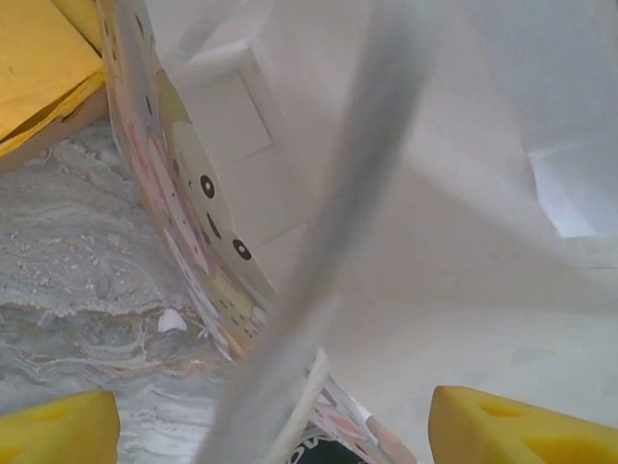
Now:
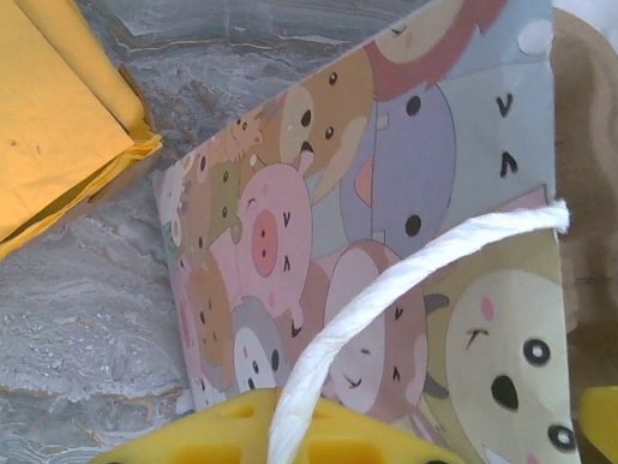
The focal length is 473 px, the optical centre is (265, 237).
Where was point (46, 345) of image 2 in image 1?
[33, 263]
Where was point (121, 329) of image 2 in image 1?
[105, 251]
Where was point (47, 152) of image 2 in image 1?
[20, 72]
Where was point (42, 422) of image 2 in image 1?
[32, 334]
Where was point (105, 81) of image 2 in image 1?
[76, 3]
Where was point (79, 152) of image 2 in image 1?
[51, 72]
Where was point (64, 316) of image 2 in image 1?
[49, 237]
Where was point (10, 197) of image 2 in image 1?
out of view
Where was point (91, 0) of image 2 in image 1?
out of view
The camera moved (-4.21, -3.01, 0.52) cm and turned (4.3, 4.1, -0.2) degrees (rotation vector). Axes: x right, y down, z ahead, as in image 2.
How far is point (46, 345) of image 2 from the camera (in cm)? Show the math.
In image 1: (33, 263)
Lens distortion: small
With the camera's turn undone = (33, 263) rotated by (-4.3, -4.1, 0.2) degrees = (-13, 300)
Disparity in x = -13 − 46 = -59 px
Pixels from centre = -13 − 265 = -278 px
Depth = (focal length × move right − pixels from centre × move ahead) ÷ disparity = (473 × (-4.21) − (-278) × 0.52) ÷ (-59) = (-1991.33 − (-144.56)) ÷ (-59) = -1846.77 ÷ (-59) = 31.3 cm
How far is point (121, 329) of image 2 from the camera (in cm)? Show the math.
In image 1: (105, 251)
Lens distortion: small
With the camera's turn undone = (105, 251) rotated by (-4.3, -4.1, 0.2) degrees = (65, 287)
Disparity in x = 65 − 121 = -56 px
Pixels from centre = 65 − 265 = -200 px
Depth = (focal length × move right − pixels from centre × move ahead) ÷ disparity = (473 × (-4.21) − (-200) × 0.52) ÷ (-56) = (-1991.33 − (-104)) ÷ (-56) = -1887.33 ÷ (-56) = 33.7 cm
